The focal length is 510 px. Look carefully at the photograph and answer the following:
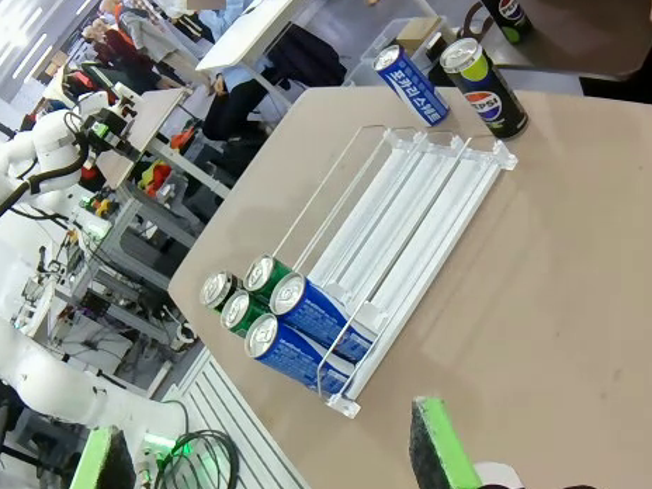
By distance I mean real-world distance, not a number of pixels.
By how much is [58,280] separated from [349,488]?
98.56 inches

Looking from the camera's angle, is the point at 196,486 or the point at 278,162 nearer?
the point at 196,486

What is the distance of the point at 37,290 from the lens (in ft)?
8.189

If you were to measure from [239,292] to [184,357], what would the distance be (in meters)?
2.341

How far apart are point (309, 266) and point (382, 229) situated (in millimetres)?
147

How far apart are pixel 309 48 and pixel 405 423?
2934 mm

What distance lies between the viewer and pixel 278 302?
54.2cm

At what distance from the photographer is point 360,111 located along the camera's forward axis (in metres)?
0.965

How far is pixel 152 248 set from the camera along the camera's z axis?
3.113m

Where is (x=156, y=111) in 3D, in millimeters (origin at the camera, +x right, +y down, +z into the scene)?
(-869, -700, 2497)

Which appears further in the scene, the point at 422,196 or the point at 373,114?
the point at 373,114

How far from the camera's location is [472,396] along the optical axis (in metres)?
0.482

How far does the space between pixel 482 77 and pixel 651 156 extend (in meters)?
0.219

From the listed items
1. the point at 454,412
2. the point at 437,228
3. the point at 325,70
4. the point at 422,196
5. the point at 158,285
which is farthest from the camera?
the point at 325,70

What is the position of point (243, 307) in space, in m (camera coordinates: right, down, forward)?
(-0.097, 0.073, 0.595)

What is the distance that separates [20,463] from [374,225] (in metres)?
3.593

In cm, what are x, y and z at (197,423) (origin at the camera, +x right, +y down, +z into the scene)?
(-27.6, 38.3, 102.8)

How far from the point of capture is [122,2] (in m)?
4.040

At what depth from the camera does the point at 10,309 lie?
8.060 feet

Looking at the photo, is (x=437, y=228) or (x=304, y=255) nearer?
(x=437, y=228)

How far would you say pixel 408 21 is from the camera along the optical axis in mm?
3163

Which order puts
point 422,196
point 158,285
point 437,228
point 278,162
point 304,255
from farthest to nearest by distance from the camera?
point 158,285 → point 278,162 → point 304,255 → point 422,196 → point 437,228

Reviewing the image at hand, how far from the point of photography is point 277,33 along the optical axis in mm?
1933
